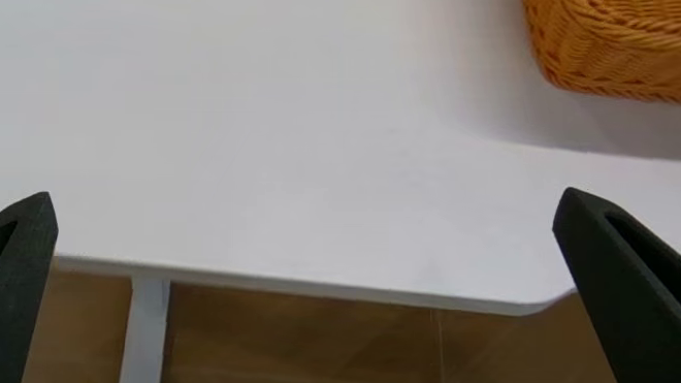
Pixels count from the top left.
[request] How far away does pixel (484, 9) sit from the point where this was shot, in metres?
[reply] 0.541 m or so.
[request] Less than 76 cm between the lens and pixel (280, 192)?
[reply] yes
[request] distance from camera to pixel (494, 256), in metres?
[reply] 0.412 m or so.
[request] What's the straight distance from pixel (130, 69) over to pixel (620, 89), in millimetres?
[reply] Roughly 340 mm.
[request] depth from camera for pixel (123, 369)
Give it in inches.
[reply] It's 38.9 in away.
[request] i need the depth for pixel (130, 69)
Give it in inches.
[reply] About 16.9 in from the camera.
